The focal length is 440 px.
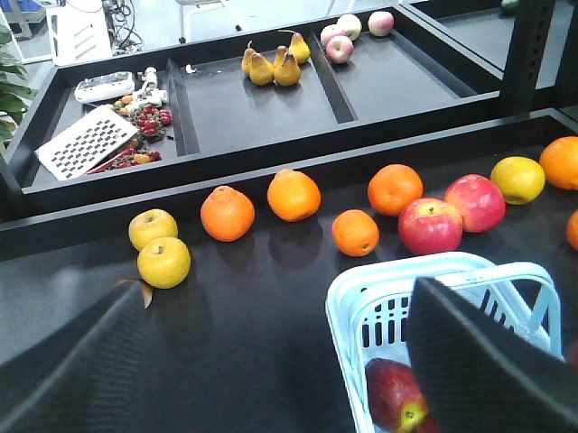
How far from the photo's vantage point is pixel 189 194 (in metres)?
0.819

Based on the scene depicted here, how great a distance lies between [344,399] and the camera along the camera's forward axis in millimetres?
551

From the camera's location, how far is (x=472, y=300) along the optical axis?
51.0 centimetres

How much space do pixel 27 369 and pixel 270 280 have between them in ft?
2.075

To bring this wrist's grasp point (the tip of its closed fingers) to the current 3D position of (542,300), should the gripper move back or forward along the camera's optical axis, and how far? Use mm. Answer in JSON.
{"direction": "forward", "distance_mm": 285}

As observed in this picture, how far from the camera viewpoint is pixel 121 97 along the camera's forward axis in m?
1.290

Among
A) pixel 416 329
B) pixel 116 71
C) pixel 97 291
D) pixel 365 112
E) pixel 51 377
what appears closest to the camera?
pixel 51 377

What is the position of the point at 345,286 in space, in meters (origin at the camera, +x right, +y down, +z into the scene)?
(0.075, 0.100, 0.506)

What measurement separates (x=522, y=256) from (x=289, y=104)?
2.247ft

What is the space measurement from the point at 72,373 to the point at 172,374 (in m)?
0.575

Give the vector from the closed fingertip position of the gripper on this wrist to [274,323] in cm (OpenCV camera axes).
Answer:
(-0.7, 15.2, 52.8)

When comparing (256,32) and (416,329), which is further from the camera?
(256,32)

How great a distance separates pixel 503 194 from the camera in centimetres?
76.1

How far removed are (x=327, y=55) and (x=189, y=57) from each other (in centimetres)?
44.2

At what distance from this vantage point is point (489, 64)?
1.066 meters

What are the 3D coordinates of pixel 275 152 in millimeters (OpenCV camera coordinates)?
(-5, -92, 922)

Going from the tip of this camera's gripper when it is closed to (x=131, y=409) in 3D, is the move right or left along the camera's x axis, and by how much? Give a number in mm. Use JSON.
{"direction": "left", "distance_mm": 161}

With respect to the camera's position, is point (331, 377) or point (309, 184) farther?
point (309, 184)

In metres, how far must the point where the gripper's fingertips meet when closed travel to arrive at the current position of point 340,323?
0.373

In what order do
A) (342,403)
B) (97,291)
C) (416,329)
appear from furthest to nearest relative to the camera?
(97,291)
(342,403)
(416,329)

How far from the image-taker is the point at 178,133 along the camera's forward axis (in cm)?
109.8

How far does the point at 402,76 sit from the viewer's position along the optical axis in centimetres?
122.9

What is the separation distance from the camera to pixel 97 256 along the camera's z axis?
80.4 centimetres

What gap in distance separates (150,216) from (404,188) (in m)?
0.430

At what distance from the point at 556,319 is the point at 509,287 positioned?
76mm

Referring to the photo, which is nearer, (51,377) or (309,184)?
(51,377)

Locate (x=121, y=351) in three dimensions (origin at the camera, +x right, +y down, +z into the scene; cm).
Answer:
(-3.3, 3.2, 9.5)
